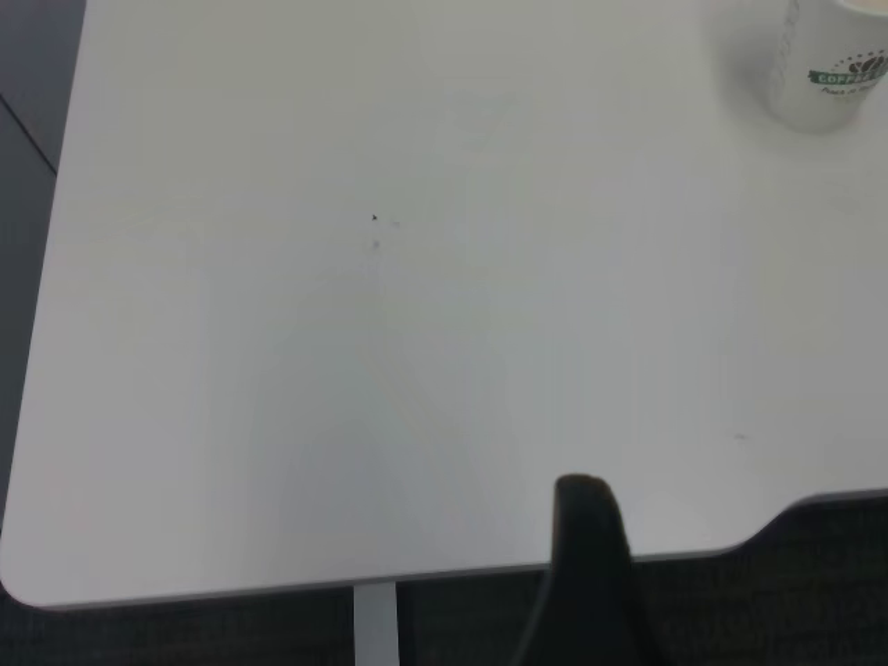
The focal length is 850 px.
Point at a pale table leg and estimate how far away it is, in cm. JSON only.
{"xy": [375, 600], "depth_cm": 148.9}
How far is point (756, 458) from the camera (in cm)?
50.1
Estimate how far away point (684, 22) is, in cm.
65.0
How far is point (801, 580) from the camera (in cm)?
143.9
